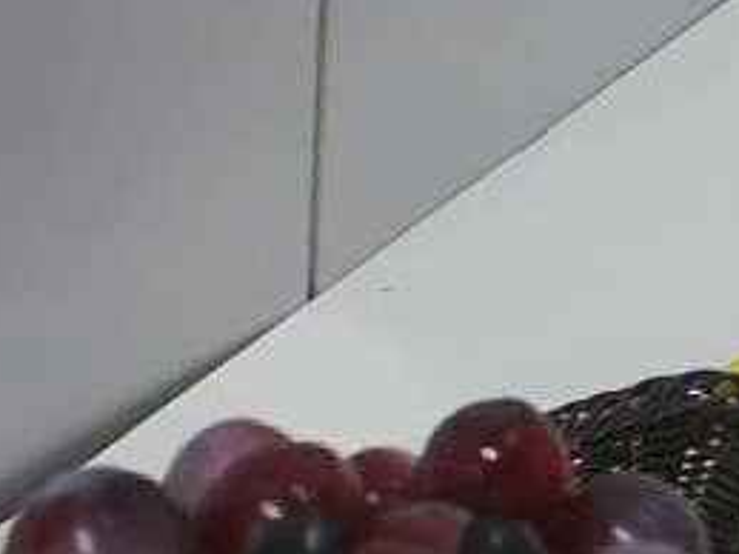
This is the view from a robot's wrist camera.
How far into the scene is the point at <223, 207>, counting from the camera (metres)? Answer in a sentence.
Its depth is about 0.531 meters.
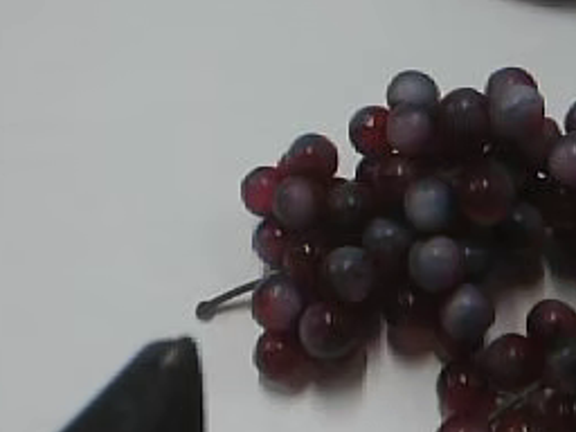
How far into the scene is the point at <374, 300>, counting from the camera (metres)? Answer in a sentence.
Its depth is about 0.376 meters.
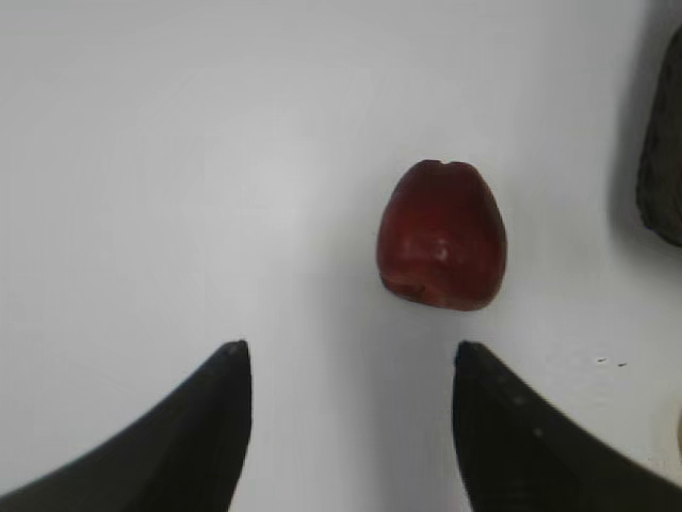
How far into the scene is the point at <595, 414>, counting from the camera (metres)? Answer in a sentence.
Its depth is about 0.338 meters.
